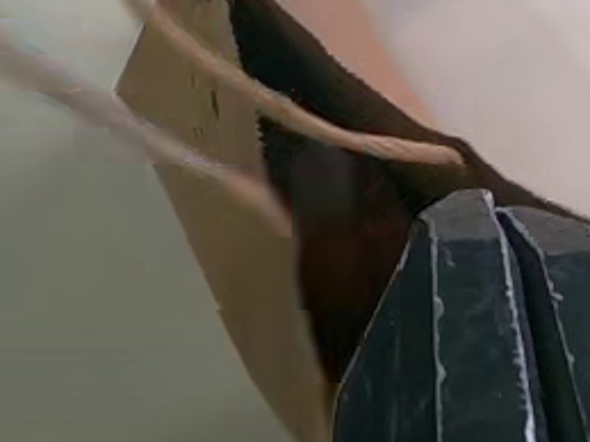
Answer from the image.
depth of the spot at [431, 322]
a. 11 cm
b. 3 cm
c. 7 cm
d. 4 cm
Answer: c
Kindly provide the distance between the spot at [552, 333] and the spot at [454, 76].
a. 30 cm
b. 20 cm
Answer: a
Less than 60 cm between the lens and the spot at [577, 67]?
a. No
b. Yes
Answer: b
What distance separates the spot at [454, 76] from the camera?
a. 19 cm
b. 36 cm
Answer: b
is the spot at [506, 60] closer than 30 cm to the camera
a. No
b. Yes
Answer: a
Measure the straight-line distance from the spot at [550, 3] to the spot at [506, 60].
a. 2 cm
b. 8 cm
c. 4 cm
Answer: c
How far off is the spot at [431, 322] from the spot at [577, 67]?
a. 18 cm
b. 56 cm
c. 32 cm
Answer: c
Find the distance between the spot at [550, 3] and the camera.
a. 54 cm
b. 37 cm
Answer: b
